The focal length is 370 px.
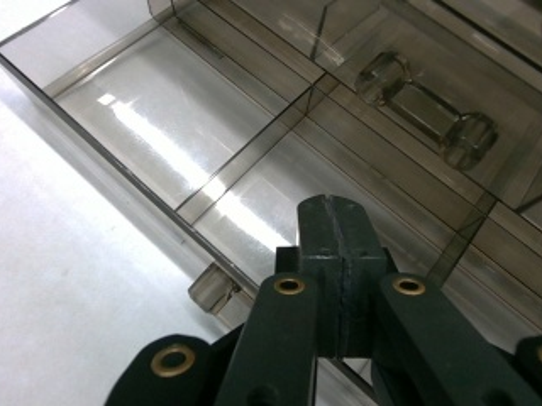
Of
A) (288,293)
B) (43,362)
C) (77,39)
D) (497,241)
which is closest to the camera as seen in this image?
(288,293)

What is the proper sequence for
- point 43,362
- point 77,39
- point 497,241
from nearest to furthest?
point 43,362
point 497,241
point 77,39

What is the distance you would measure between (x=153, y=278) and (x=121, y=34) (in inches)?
4.12

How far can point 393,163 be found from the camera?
14.0 cm

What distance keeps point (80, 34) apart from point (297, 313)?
152mm

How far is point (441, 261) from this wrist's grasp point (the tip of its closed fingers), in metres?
0.048

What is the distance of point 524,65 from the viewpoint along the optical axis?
0.228ft

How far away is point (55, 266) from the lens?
0.116m

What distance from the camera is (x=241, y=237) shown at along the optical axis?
0.124 meters

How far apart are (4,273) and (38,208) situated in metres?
0.021

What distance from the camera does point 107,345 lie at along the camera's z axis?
0.356ft

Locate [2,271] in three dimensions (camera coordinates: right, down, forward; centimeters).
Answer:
(-8.0, 2.1, 11.5)

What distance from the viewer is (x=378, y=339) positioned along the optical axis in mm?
73

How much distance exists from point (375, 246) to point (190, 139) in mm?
86

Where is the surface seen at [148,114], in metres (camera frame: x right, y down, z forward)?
(-0.046, -0.033, 0.141)

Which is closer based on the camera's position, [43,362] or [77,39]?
[43,362]

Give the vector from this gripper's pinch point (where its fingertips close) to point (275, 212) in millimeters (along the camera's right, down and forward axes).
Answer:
(-15, -3, 18)

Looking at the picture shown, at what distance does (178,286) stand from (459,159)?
0.288ft

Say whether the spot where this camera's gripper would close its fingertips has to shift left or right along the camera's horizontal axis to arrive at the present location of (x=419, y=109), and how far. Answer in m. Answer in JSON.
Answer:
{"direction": "right", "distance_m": 0.019}

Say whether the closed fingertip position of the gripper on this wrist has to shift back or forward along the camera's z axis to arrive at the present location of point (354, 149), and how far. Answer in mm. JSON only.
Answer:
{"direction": "forward", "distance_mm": 30}

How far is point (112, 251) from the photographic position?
120 millimetres

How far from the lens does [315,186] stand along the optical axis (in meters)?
0.134

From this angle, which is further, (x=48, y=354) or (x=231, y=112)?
(x=231, y=112)

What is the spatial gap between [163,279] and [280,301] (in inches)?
2.50

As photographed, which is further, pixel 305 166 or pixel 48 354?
pixel 305 166

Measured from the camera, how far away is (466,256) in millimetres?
126

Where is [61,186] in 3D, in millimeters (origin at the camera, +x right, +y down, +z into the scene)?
(-69, -5, 127)
